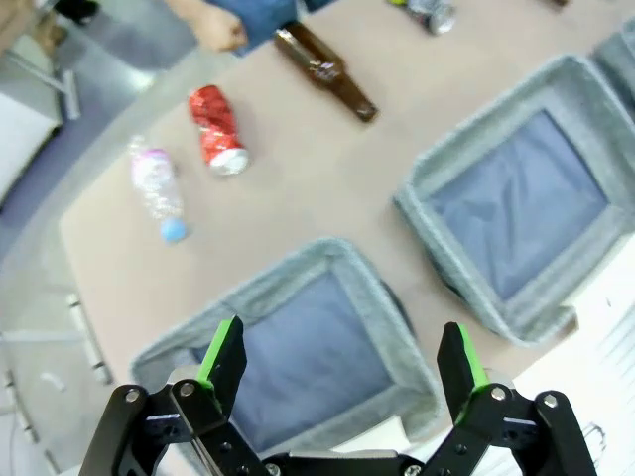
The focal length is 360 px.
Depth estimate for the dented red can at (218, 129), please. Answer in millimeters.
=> Approximately 442 mm.
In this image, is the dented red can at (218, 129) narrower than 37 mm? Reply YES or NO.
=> NO.
